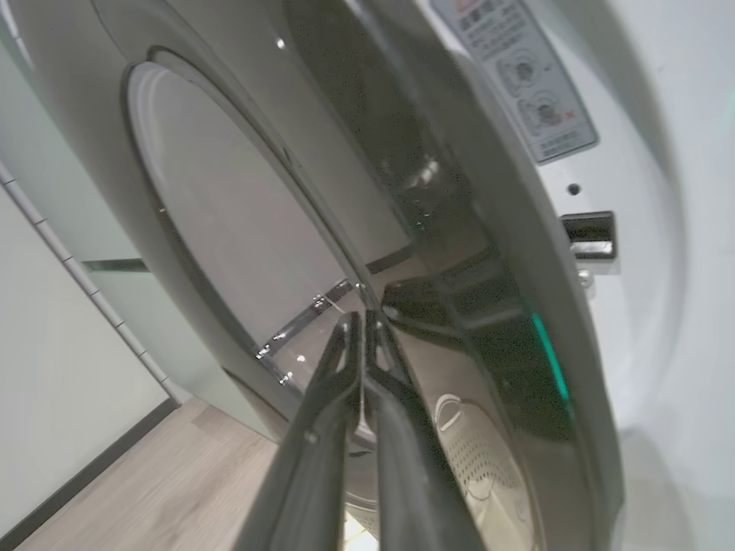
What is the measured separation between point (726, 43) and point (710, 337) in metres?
0.094

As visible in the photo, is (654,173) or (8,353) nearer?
(654,173)

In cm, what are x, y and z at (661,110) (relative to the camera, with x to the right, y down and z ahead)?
(7.9, -4.5, 9.8)

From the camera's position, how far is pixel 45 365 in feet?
3.019

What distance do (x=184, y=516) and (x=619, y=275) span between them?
800 millimetres

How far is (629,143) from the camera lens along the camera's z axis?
10.6 centimetres

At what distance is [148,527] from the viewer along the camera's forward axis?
656 mm

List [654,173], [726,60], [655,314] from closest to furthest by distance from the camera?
[726,60] < [654,173] < [655,314]

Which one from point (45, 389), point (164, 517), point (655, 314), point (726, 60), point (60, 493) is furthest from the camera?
point (45, 389)

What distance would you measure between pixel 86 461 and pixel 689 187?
1190 mm

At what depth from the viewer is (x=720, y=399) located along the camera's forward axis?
13.8 cm

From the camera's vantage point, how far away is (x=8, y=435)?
86.2 cm

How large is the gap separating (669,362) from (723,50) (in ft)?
0.350

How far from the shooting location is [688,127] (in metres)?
0.097

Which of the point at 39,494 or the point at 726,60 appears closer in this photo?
the point at 726,60

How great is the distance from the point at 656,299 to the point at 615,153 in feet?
0.180

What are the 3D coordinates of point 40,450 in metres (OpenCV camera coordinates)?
(-0.838, 0.449, 0.917)

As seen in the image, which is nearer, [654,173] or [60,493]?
[654,173]

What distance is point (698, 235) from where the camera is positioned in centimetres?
11.1

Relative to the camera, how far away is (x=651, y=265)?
12.3 cm

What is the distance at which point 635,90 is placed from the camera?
9.9 cm

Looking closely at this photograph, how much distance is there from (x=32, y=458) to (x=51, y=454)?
41 mm

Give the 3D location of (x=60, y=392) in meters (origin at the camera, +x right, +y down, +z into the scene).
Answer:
(-0.809, 0.310, 0.953)
